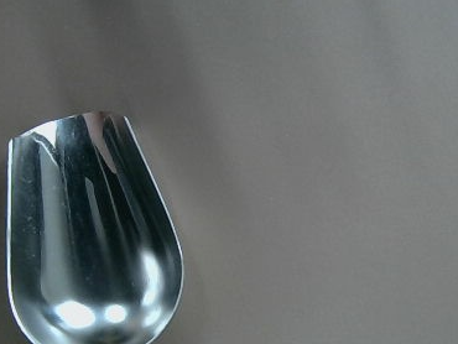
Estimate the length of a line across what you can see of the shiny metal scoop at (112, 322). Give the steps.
True size ≈ 8.2 cm
Endpoints: (17, 322), (167, 322)
Size in pixels = 167 − 17 = 150 px
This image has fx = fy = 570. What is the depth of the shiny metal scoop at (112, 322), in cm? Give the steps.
Distance = focal length × true size / size in pixels = 570 × 8.2 / 150 = 31.2 cm
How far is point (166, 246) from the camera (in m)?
0.33
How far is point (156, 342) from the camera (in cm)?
36.1
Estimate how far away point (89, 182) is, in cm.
33.9
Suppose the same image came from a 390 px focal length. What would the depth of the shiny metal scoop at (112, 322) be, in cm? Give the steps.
Distance = focal length × true size / size in pixels = 390 × 8.2 / 150 = 21.3 cm
